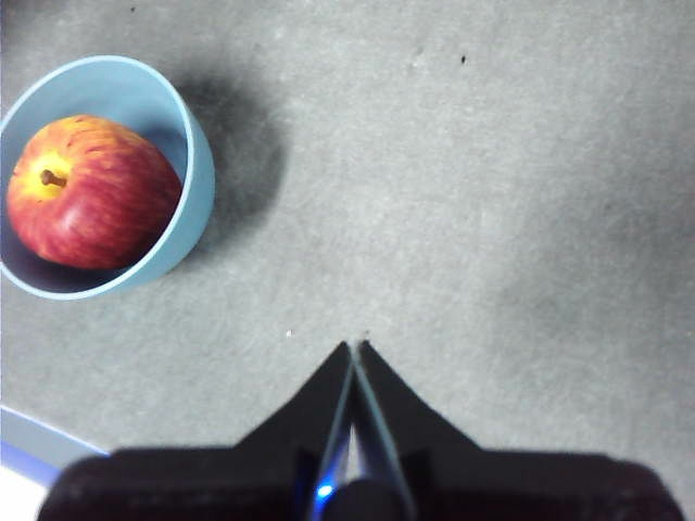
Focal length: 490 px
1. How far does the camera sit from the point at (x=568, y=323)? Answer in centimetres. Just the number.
22.4
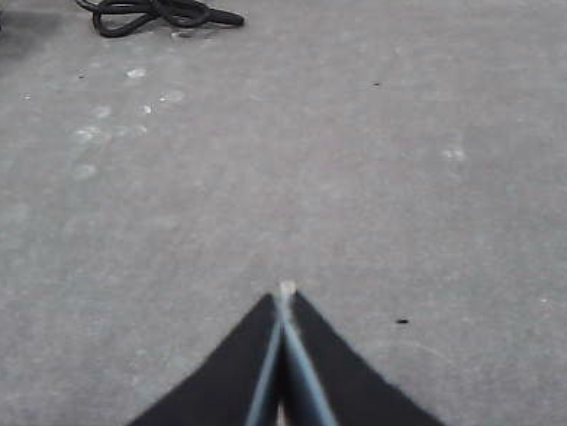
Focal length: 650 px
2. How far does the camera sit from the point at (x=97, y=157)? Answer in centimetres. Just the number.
39.9
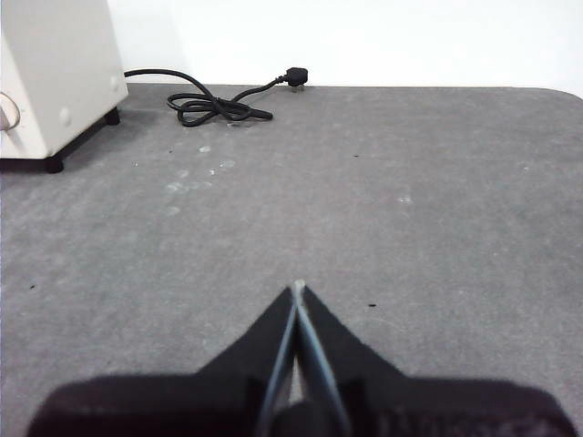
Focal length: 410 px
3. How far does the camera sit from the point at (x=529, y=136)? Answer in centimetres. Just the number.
53.8
